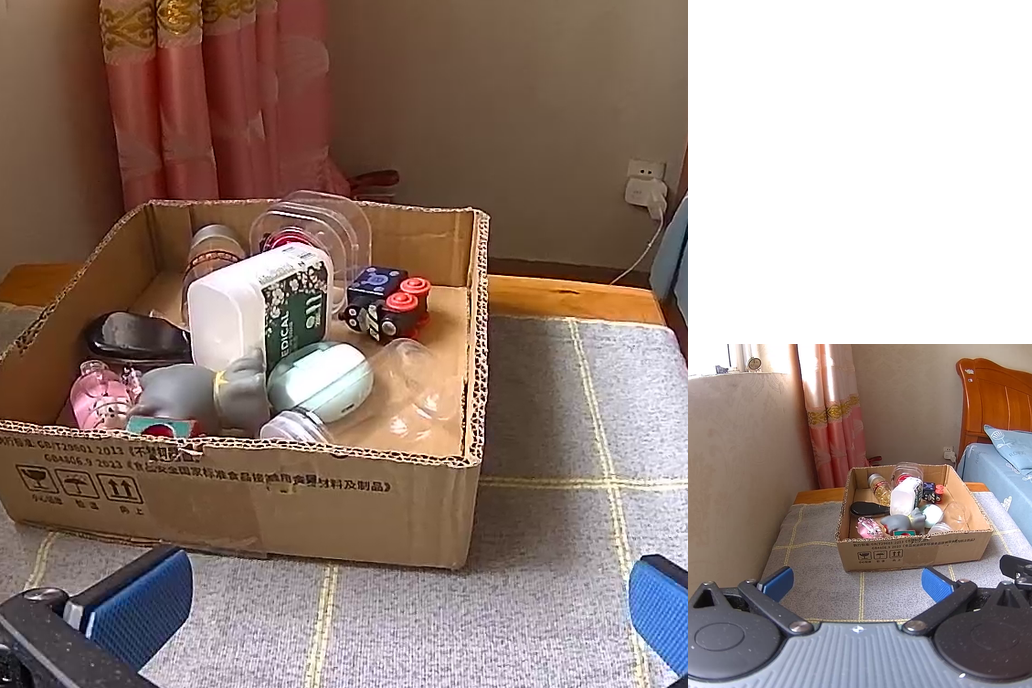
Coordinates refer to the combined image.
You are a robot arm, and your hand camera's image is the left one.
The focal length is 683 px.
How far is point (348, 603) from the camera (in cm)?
31.1
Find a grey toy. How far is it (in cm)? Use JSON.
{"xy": [196, 395], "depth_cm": 33.6}
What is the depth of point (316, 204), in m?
0.433
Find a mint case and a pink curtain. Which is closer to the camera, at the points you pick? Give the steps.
Mint case: pixel (318, 378), depth ≈ 36.7 cm
Pink curtain: pixel (216, 47), depth ≈ 68.0 cm
Comparison: 36.7 < 68.0
Closer: mint case
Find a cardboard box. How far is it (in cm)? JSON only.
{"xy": [253, 491], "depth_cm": 29.1}
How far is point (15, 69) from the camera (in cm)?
51.4
